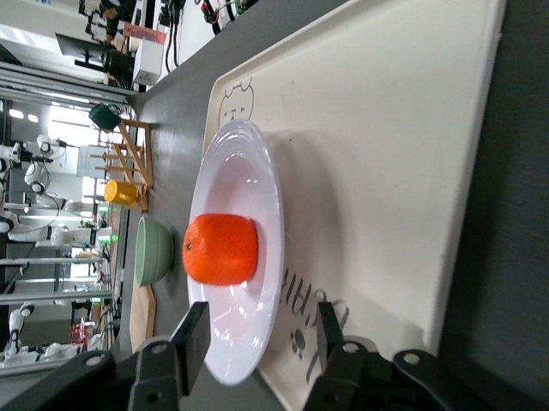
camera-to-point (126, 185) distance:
98.3 centimetres.
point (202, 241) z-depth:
27.6 centimetres.
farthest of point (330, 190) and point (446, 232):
Point (330, 190).
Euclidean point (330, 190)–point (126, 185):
90.7 centimetres.
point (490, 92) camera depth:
13.3 centimetres.
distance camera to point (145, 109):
122.1 centimetres.
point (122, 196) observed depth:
95.5 centimetres.
